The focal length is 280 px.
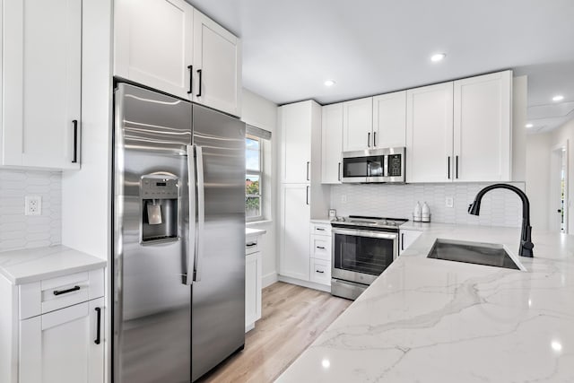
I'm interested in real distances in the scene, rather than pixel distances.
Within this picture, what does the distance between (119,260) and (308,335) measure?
172 centimetres

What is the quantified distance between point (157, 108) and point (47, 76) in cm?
59

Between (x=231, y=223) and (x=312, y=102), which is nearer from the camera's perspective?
(x=231, y=223)

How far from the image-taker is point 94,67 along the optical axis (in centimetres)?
154

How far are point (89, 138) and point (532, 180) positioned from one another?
268 inches

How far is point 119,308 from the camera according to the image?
1433 mm

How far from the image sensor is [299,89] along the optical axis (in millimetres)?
3350

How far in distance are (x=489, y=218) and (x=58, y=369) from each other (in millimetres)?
3855

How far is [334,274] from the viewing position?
345 cm

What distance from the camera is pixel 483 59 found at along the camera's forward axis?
2.57 m

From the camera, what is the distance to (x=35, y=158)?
1477mm

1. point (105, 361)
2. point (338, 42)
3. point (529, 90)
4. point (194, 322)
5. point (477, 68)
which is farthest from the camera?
point (529, 90)

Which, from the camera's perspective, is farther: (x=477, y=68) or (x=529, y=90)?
(x=529, y=90)

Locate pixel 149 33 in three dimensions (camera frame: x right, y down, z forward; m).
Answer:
(-0.78, -0.89, 1.60)

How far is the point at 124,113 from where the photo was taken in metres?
1.44

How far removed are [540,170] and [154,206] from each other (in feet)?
21.7

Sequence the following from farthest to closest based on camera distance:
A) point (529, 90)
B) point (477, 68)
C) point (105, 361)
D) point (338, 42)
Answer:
point (529, 90)
point (477, 68)
point (338, 42)
point (105, 361)

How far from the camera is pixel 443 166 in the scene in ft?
10.2

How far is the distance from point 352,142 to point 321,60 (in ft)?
4.25

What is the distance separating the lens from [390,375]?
1.52 ft

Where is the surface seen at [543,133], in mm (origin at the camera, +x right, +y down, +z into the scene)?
(4787, -1090, 5289)

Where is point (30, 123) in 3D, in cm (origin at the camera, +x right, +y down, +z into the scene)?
(-132, -35, 146)

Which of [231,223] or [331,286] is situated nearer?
[231,223]
